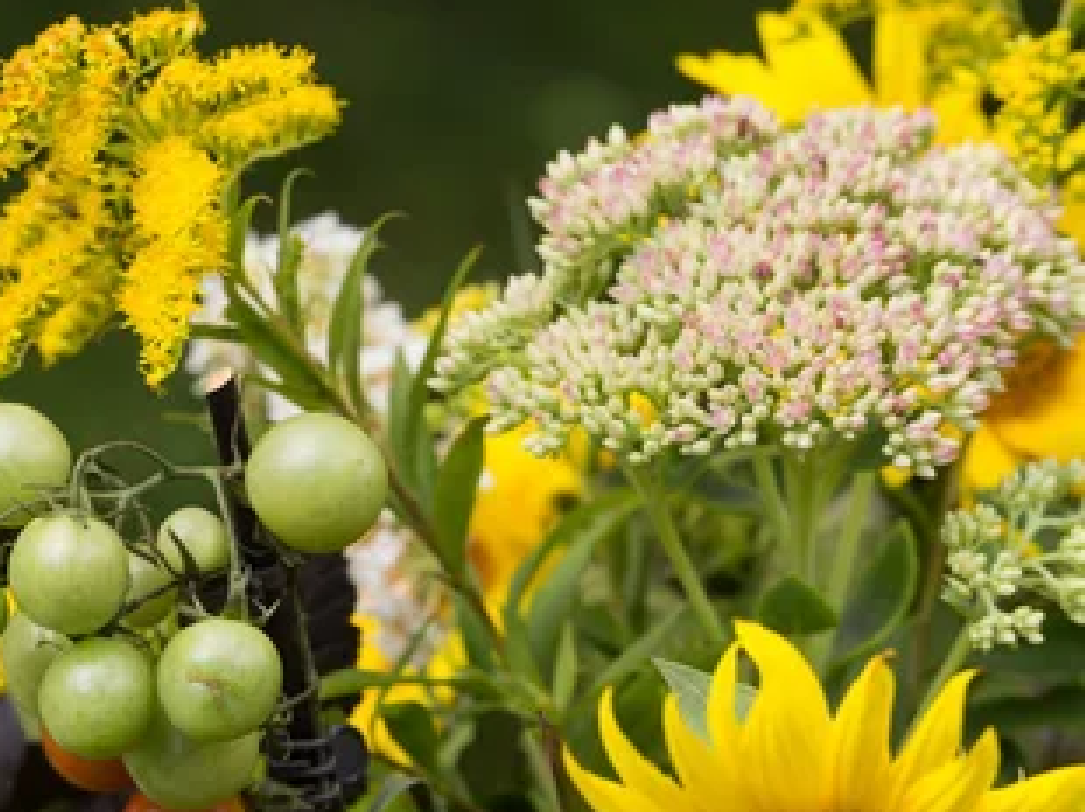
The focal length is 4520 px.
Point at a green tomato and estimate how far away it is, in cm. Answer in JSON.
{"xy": [316, 481], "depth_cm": 83.9}
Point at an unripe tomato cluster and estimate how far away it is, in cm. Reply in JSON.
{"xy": [152, 663], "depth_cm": 85.1}
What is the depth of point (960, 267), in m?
0.92
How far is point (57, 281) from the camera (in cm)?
89.0
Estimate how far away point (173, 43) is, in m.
0.88
